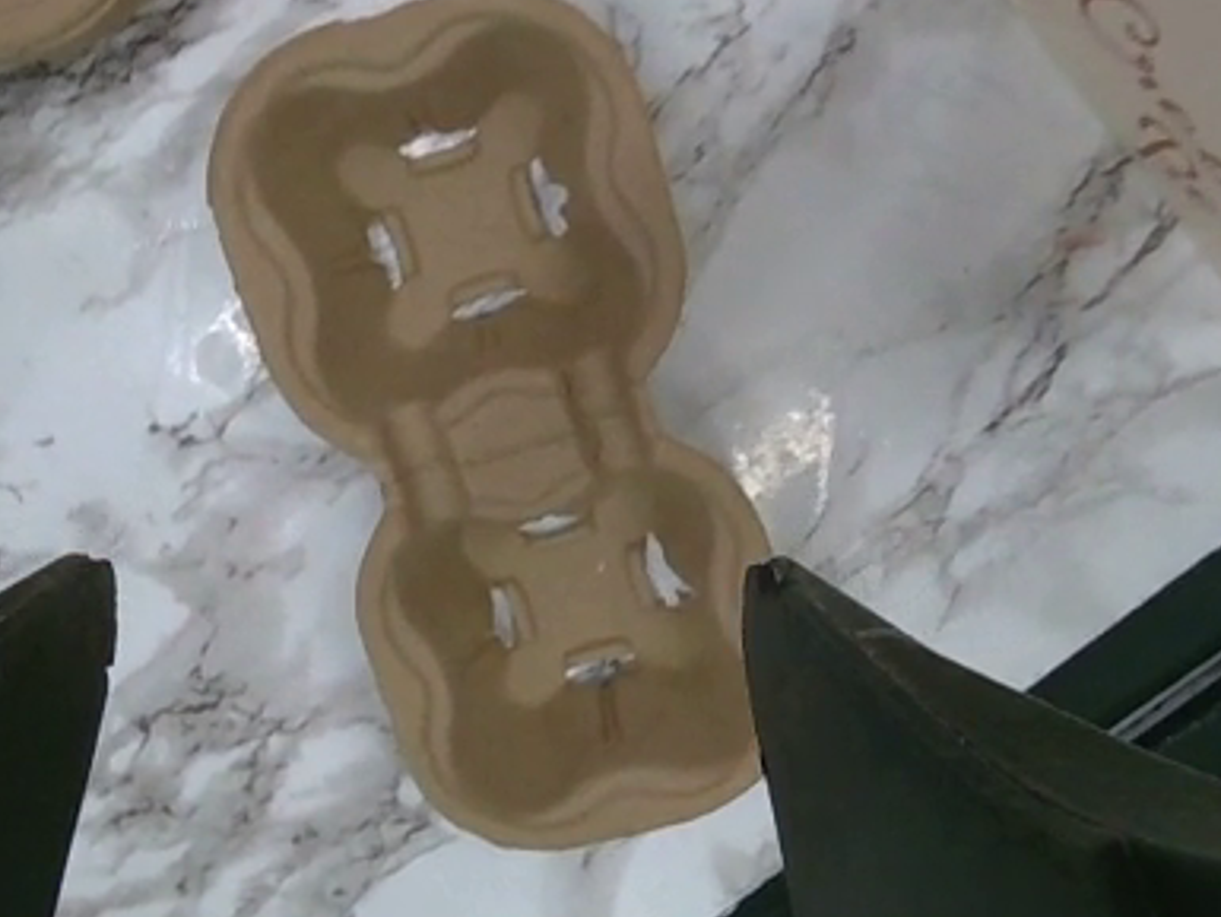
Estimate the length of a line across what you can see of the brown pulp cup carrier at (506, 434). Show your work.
Actual size ≈ 21.2 cm
Edges: (389, 15), (619, 837)
Apparent size = √((619 - 389)² + (837 - 15)²) = 854 px
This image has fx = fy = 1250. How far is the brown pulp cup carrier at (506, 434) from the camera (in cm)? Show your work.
Distance from the camera = focal length · actual size / apparent size = 1250 · 21.2 / 854 = 31.0 cm
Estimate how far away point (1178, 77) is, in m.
0.261
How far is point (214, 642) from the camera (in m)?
0.369
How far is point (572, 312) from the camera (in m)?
0.328
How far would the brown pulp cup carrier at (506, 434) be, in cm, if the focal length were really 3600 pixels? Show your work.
Distance from the camera = focal length · actual size / apparent size = 3600 · 21.2 / 854 = 89.4 cm
